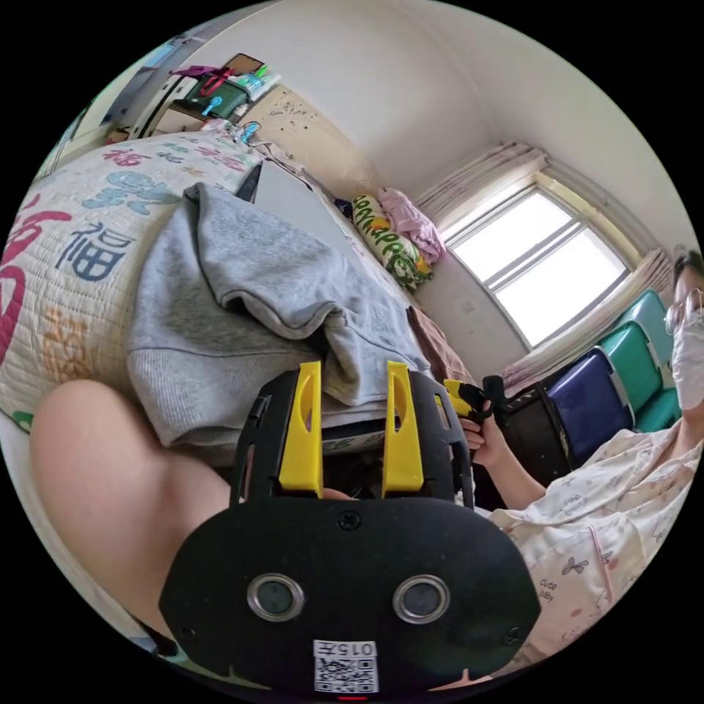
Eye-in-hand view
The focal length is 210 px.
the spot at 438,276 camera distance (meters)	1.65
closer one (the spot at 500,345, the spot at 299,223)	spot at 299,223
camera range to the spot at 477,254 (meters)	1.71
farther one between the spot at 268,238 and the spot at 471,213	spot at 471,213
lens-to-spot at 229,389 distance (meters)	0.13
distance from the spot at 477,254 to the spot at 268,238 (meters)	2.20
